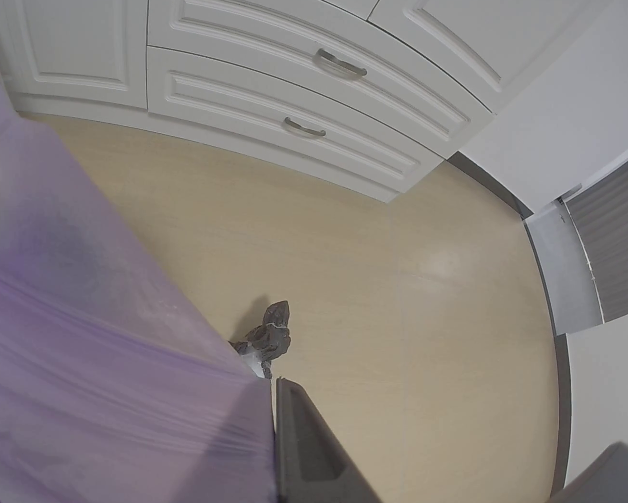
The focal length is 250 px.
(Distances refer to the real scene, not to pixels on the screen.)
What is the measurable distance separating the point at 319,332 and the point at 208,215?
1.245 feet

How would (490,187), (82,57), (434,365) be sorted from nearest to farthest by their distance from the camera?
(82,57), (434,365), (490,187)

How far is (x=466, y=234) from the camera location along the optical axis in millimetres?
1105

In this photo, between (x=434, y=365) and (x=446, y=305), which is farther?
(x=446, y=305)

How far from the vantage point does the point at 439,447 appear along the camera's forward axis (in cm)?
58.9

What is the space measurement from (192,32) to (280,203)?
0.455 meters

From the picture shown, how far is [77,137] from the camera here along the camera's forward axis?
45.0 centimetres

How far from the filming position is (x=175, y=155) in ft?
1.879

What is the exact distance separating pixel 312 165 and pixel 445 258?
0.623m

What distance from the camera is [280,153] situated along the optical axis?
2.206 feet

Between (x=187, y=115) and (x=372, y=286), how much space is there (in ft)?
2.183

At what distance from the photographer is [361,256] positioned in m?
0.722

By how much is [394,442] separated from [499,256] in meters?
1.146

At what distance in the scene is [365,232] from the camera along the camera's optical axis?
0.773 m

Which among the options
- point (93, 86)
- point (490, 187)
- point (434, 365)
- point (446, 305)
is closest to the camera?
point (93, 86)

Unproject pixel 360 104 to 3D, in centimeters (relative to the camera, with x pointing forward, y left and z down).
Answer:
(52.9, -11.6, -33.3)

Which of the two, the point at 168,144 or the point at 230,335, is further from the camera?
the point at 168,144

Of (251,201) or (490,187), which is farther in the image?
(490,187)

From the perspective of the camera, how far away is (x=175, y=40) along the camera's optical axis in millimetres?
357

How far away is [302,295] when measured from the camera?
58.3 cm

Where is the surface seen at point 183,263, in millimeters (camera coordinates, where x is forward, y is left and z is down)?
(480, 274, 26)

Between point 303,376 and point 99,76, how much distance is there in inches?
33.33

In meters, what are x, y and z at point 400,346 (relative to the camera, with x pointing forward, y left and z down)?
(0.660, -0.243, 0.257)
